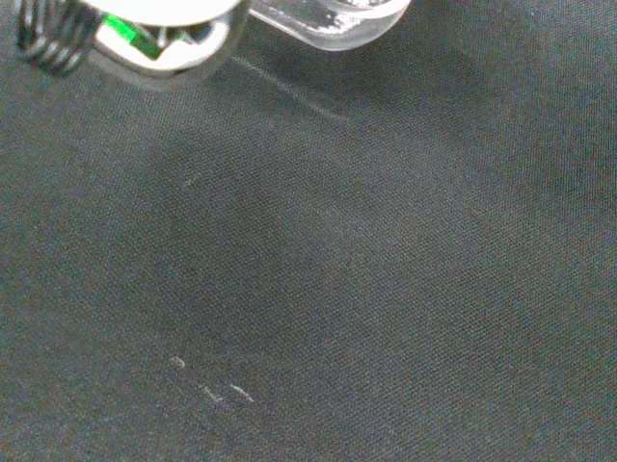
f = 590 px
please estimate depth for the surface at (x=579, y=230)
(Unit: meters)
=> Around 0.155 m.
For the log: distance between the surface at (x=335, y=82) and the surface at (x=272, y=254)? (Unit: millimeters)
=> Around 50 mm.
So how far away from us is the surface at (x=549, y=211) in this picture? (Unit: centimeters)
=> Around 15.5 cm.
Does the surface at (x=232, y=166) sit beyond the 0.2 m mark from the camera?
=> No.
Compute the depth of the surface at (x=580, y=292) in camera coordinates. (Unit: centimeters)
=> Around 15.0 cm.
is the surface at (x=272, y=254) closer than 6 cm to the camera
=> No.
